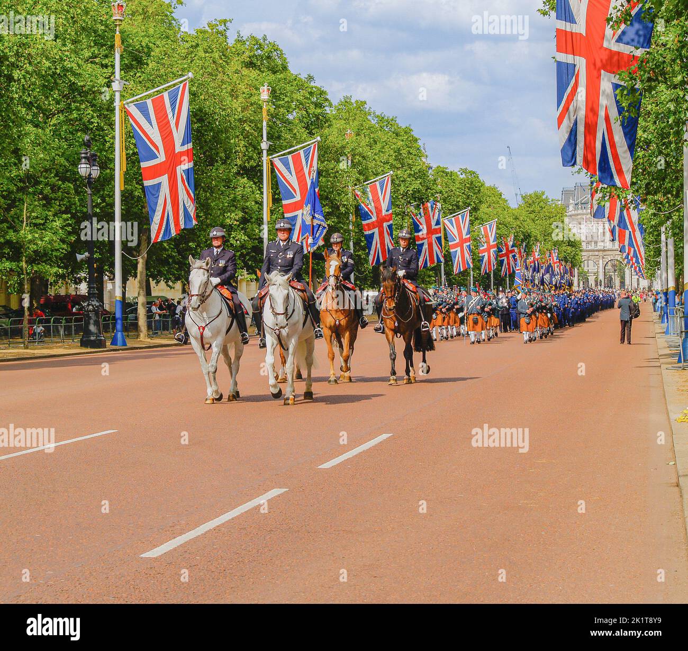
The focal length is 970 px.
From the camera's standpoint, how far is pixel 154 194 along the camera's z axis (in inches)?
1239

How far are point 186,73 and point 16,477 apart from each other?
37149 millimetres

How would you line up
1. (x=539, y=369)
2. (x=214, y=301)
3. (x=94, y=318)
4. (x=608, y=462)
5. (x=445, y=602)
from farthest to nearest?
(x=94, y=318), (x=539, y=369), (x=214, y=301), (x=608, y=462), (x=445, y=602)

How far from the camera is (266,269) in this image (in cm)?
1628

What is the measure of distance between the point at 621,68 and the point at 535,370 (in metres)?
9.81

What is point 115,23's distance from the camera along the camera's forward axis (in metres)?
37.6

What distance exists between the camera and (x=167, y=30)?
5897cm

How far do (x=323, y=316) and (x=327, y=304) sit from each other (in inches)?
19.0

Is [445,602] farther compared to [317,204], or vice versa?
[317,204]

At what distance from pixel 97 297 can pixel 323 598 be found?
35.0 meters

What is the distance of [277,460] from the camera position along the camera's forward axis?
10.4 meters

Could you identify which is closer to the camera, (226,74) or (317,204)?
(317,204)

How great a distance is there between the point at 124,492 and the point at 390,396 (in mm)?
8484

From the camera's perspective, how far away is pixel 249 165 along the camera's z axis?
5369 cm

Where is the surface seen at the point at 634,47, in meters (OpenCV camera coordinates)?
(4.47, -4.28, 14.92)

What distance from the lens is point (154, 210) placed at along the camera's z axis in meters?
31.5

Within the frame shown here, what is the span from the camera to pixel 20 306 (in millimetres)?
55125

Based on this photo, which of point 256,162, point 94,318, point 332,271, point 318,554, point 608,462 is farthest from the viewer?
point 256,162

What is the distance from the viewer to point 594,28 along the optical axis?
15.1 metres

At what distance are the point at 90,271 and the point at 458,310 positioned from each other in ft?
45.6

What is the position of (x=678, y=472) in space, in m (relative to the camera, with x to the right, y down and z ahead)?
(3.26, 1.44, 9.45)

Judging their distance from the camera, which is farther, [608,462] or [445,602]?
[608,462]

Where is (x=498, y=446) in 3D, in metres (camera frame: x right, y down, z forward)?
(1.84, 1.44, 11.49)
